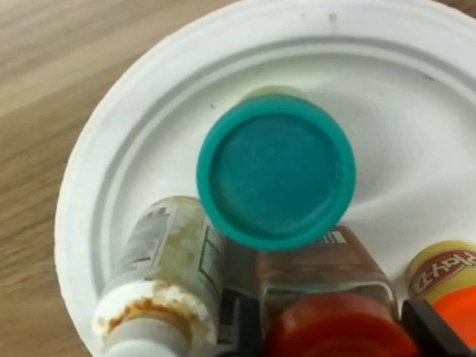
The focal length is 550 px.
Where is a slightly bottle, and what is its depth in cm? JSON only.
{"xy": [155, 313], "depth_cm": 17.3}
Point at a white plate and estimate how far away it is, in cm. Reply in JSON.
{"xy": [449, 109], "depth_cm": 21.1}
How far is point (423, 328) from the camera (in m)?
0.152
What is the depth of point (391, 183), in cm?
23.1
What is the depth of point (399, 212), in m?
0.237
